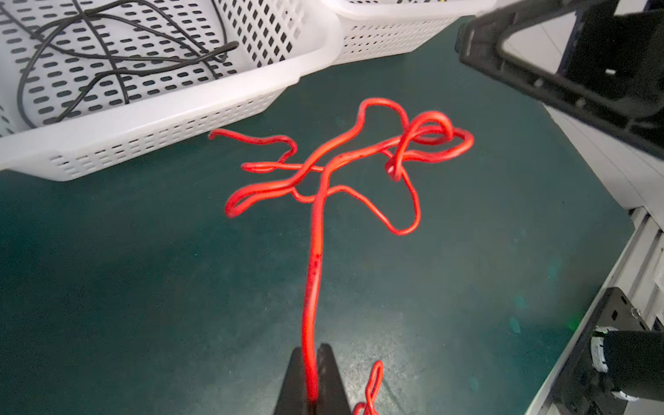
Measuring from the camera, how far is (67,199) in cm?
20.2

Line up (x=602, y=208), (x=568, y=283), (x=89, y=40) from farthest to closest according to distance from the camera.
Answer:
(x=602, y=208), (x=568, y=283), (x=89, y=40)

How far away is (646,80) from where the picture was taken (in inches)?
4.22

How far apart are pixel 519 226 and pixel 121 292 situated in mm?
439

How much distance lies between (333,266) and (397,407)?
4.84 inches

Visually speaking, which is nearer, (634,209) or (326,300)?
(326,300)

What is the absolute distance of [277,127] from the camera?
0.974 ft

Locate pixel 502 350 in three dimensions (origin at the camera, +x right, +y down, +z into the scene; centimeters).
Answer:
(17.6, 13.9, 32.3)

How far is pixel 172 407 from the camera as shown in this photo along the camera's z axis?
0.193 m

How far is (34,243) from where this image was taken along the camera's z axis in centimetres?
18.6

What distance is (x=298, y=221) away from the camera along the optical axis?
27.4cm

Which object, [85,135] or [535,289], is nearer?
[85,135]

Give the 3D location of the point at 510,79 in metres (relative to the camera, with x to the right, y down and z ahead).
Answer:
(0.069, -0.047, 0.119)

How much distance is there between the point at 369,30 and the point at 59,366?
0.356 metres

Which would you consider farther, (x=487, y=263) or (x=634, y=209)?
(x=634, y=209)

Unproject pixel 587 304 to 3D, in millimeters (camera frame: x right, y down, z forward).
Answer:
(321, 114, 400)

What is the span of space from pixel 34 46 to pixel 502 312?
20.07 inches

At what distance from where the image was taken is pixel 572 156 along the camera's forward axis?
1.649 feet

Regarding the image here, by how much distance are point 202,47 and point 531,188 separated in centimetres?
45.4

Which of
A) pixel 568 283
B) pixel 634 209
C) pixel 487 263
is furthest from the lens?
pixel 634 209

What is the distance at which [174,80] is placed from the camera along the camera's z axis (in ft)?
0.853

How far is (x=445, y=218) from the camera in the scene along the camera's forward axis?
1.148 feet

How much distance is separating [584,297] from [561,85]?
403 millimetres
